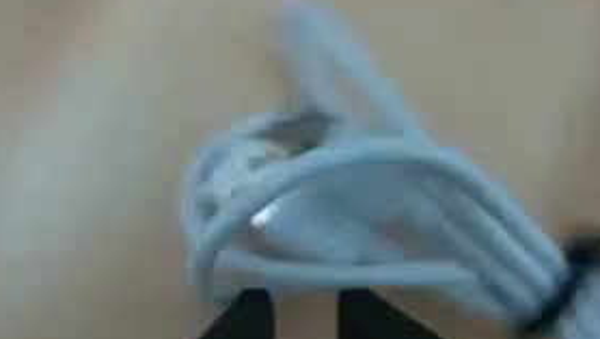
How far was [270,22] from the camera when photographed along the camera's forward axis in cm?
12.8

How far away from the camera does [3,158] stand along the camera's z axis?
11.7 cm

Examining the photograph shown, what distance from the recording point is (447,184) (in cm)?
11.3

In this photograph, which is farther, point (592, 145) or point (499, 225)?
point (592, 145)

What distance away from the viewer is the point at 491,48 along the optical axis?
0.449 ft

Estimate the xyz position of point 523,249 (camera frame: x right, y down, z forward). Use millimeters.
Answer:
(35, 13, 115)

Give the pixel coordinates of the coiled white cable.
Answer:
(383, 212)

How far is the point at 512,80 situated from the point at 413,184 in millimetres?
37

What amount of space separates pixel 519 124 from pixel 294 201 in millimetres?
50

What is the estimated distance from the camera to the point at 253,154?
0.118 metres

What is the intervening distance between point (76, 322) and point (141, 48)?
4.9 cm

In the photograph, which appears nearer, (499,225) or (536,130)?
(499,225)

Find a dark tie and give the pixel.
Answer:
(575, 264)

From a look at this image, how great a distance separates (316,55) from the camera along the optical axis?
0.125m

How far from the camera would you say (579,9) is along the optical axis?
141mm

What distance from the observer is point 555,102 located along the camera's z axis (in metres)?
0.138

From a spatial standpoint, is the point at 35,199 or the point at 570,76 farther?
the point at 570,76

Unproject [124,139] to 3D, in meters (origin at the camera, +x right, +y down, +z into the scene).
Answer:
(-0.031, -0.005, 0.121)

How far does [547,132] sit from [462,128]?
0.054ft
